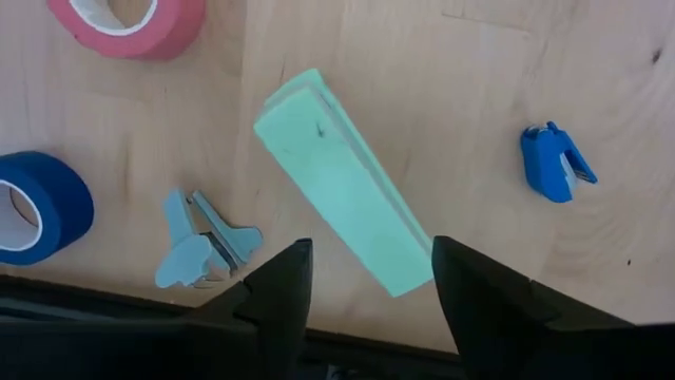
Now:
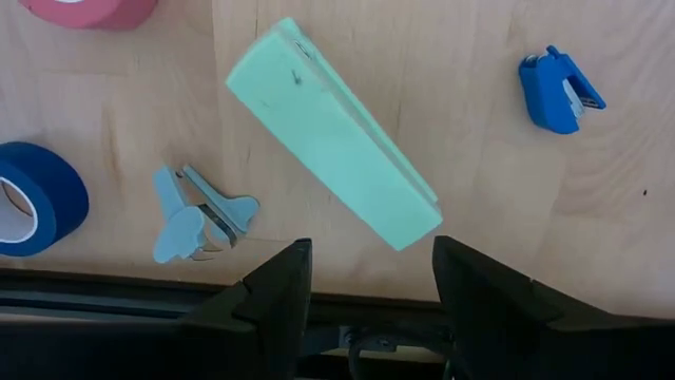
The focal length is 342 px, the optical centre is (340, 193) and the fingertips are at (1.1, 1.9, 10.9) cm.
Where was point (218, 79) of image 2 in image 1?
[240, 116]
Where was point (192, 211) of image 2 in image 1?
[201, 240]
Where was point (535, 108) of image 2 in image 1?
[533, 175]
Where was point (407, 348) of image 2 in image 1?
out of view
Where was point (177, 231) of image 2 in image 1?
[183, 258]
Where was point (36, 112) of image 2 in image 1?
[56, 125]
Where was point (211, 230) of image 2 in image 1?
[215, 260]
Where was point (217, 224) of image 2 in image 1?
[220, 252]
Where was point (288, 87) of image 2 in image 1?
[311, 137]
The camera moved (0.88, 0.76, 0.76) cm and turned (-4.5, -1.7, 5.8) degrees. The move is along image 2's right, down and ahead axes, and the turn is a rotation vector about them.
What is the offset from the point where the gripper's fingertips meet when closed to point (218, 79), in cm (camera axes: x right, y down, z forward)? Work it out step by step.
In image 1: (240, 116)
Lens distortion: small
Without the rotation = (240, 116) rotated by (4.5, 1.7, -5.8) degrees = (240, 98)
Shift in x = 240 - 218 = 22 px
Pixels from centre = 240 - 340 = -100 px
Depth = (focal length × move right - pixels from centre × move ahead) / shift = (342 × 0.88 - (-100) × 0.76) / 22 = (300.96 - (-76)) / 22 = 376.96 / 22 = 17.1 cm
Right of the camera = (x - centre x) × depth / focal length = (218 - 340) × 17.1 / 342 = -6.1 cm
Down from the camera = (y - centre y) × depth / focal length = (79 - 193) × 17.1 / 342 = -5.7 cm
From the fingertips = (right, down, depth) - fingertips = (-6.1, -5.7, 17.1) - (1.1, 1.9, 10.9) = (-7.2, -7.6, 6.2) cm
Between the fingers? no
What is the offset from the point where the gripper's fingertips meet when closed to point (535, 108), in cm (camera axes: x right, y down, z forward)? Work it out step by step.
In image 1: (533, 175)
Lens distortion: small
Without the rotation = (533, 175) rotated by (4.5, 1.7, -5.8) degrees = (544, 127)
Shift in y = 127 - 108 = 19 px
Pixels from centre = 127 - 193 = -66 px
Depth = (focal length × move down - pixels from centre × move ahead) / shift = (342 × 0.76 - (-66) × 0.76) / 19 = (259.92 - (-50.16)) / 19 = 310.08 / 19 = 16.3 cm
Right of the camera = (x - centre x) × depth / focal length = (535 - 340) × 16.3 / 342 = 9.3 cm
Down from the camera = (y - centre y) × depth / focal length = (108 - 193) × 16.3 / 342 = -4.1 cm
From the fingertips = (right, down, depth) - fingertips = (9.3, -4.1, 16.3) - (1.1, 1.9, 10.9) = (8.2, -6.0, 5.4) cm
Between the fingers? no
